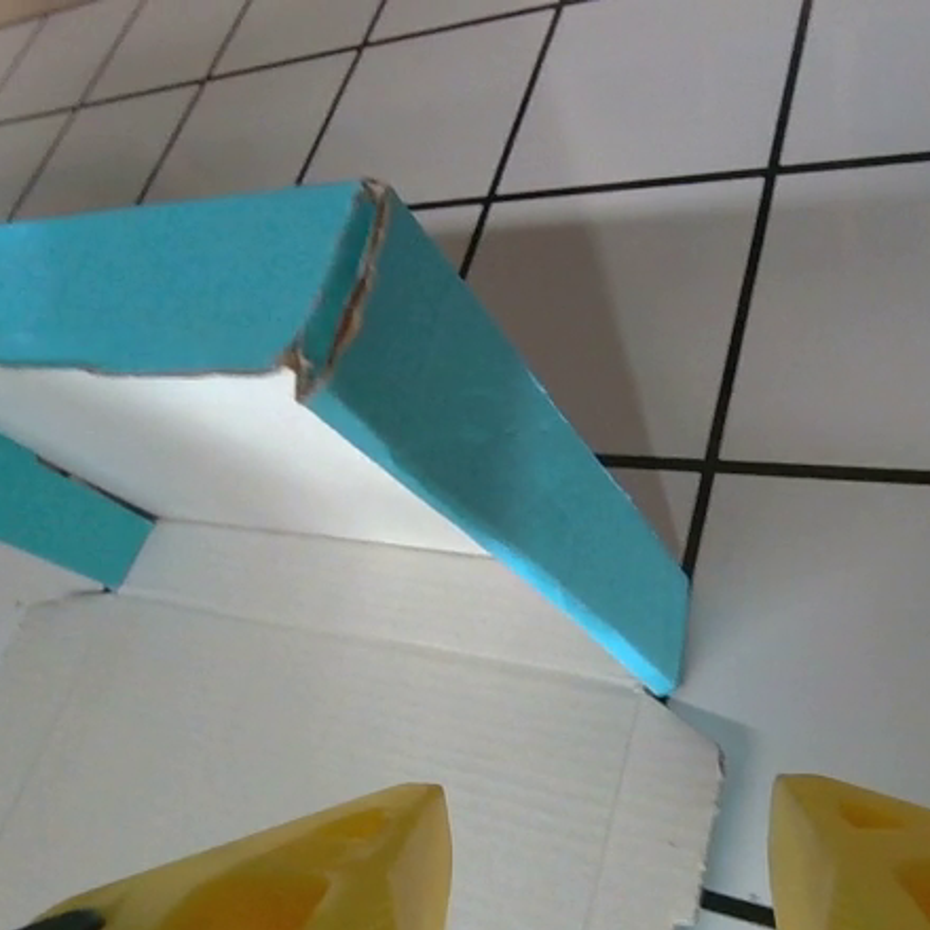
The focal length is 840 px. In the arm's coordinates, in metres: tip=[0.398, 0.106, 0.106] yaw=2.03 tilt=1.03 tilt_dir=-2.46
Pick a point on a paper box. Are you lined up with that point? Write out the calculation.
Paper box: at (487, 618)
Spot straight below the gripper: (760, 901)
Gap right in the picture: about -0.063 m
Gap up in the picture: about 0.070 m
Picture right, in the arm's axes = (cos(yaw), sin(yaw)) = (cos(2.03), sin(2.03)) = (-0.443, 0.896)
Picture up, in the arm's axes = (-sin(yaw), cos(yaw)) = (-0.896, -0.443)
Move = gap right * picture right + gap up * picture up = -0.063 * (-0.443, 0.896) + 0.070 * (-0.896, -0.443) = (-0.035, -0.087) m
Goal = tip + move = (0.398, 0.106) + (-0.035, -0.087) = (0.363, 0.019) m
Length of the move = sqrt((-0.035)^2 + (-0.087)^2) = 0.094 m
Lined up (within 0.02 m)? 0.094 >= 0.02, so no
